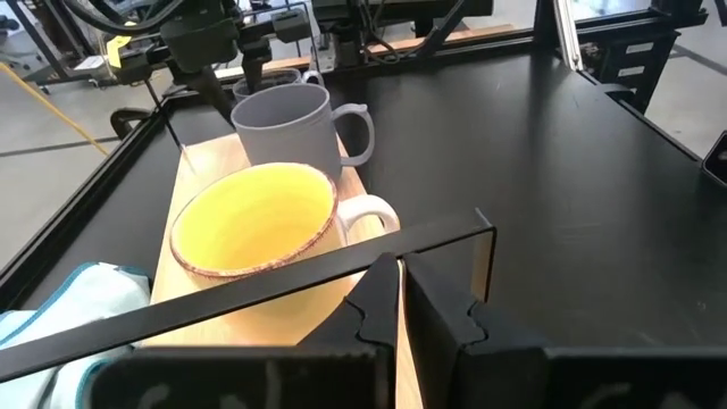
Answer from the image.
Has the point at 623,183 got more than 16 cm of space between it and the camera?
Yes.

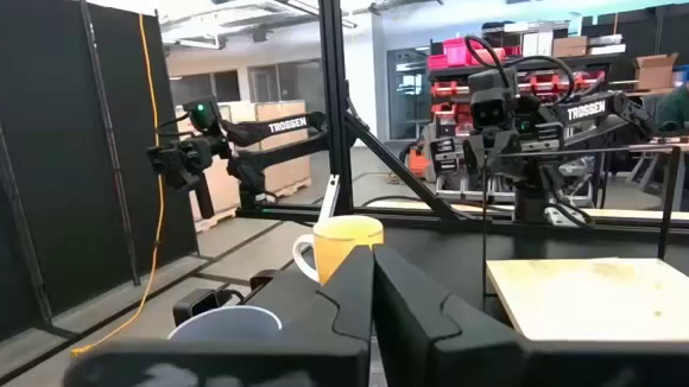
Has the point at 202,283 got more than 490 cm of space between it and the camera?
No.

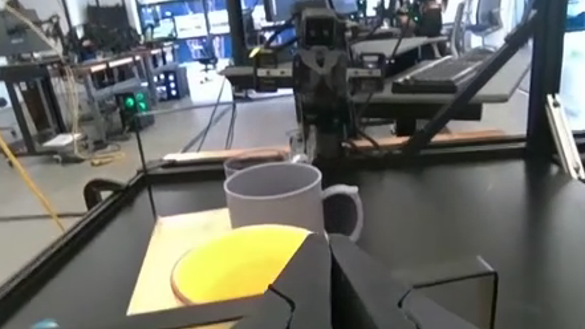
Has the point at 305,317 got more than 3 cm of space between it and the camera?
Yes.

